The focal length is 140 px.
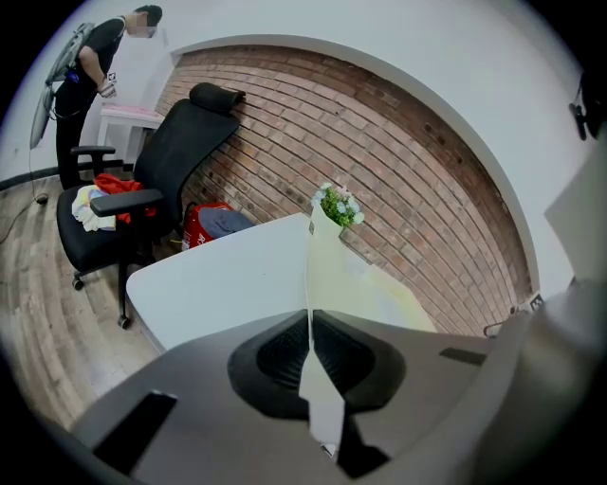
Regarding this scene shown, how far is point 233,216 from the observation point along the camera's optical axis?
0.648m

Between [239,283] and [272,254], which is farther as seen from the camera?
[272,254]

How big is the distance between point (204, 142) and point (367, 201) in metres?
0.768

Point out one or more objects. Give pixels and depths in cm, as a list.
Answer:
- brick wall (398,170): 48.3 cm

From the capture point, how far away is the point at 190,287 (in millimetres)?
141

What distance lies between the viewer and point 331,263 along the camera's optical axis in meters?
0.389

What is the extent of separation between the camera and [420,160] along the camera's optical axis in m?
0.443

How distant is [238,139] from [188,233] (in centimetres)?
57.2

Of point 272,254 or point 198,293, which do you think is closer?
point 198,293

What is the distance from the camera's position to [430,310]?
0.593 meters

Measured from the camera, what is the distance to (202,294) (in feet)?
0.475

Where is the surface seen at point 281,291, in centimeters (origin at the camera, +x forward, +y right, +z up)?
(22.1, -4.0, -7.9)

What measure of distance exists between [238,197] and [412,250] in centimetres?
89.2

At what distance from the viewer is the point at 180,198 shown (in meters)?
0.514

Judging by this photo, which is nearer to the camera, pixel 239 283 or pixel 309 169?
pixel 239 283

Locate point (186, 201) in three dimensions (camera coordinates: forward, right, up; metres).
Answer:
(0.841, -0.864, 0.298)

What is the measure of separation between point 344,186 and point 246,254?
44.4cm

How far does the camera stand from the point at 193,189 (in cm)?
79.0
